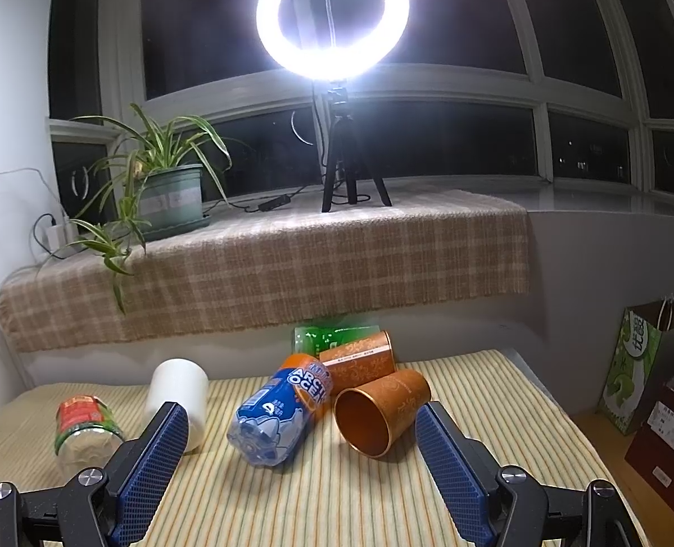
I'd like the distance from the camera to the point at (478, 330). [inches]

The camera is 19.7 inches from the point at (478, 330).

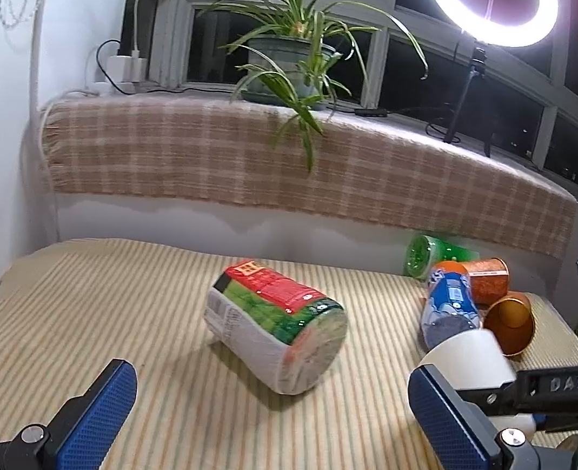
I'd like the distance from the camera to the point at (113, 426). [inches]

The camera is 3.0 inches from the point at (113, 426).

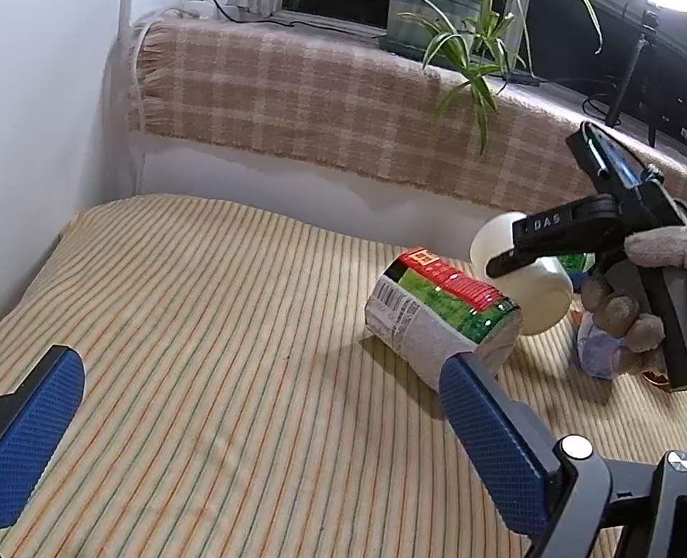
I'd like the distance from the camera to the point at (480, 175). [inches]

The camera is 19.0 inches from the point at (480, 175).

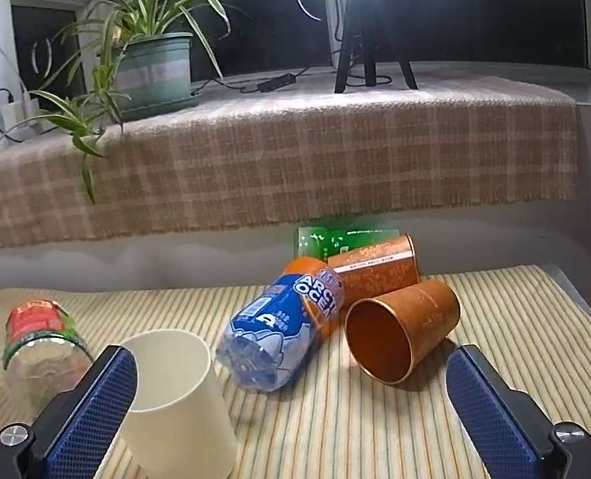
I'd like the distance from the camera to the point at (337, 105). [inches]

The camera is 16.6 inches from the point at (337, 105).

